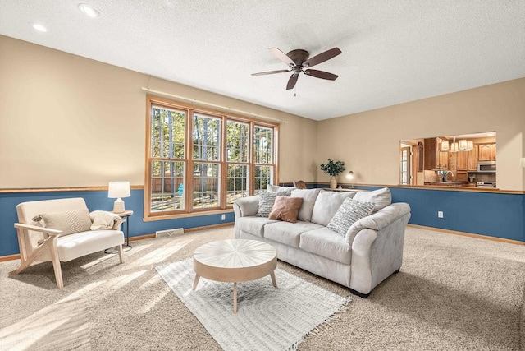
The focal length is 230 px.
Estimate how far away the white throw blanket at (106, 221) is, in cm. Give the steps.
Endpoints: (90, 220), (122, 219)
Physical size ≈ 38.9 cm
Size in pixels = sqrt((122 - 90)^2 + (220 - 219)^2) = 32 px
Distance from the camera = focal length * physical size / size in pixels = 230 * 38.9 / 32 = 279.6 cm
